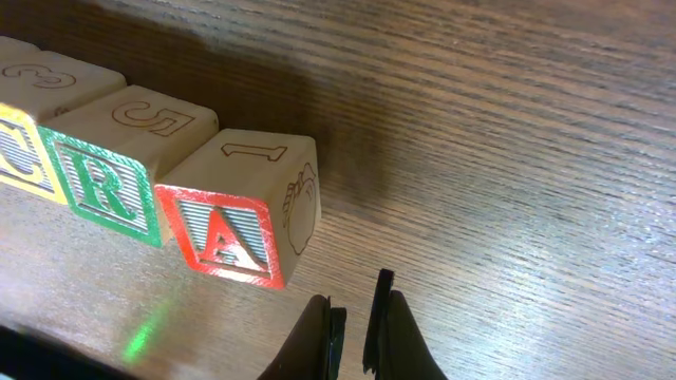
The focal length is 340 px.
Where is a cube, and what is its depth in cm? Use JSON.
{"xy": [50, 83], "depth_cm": 9.0}
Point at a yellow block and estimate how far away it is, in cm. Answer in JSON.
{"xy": [26, 169], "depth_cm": 9.2}
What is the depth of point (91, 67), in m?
0.101
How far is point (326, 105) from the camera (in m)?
0.089
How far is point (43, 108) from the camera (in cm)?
8.1
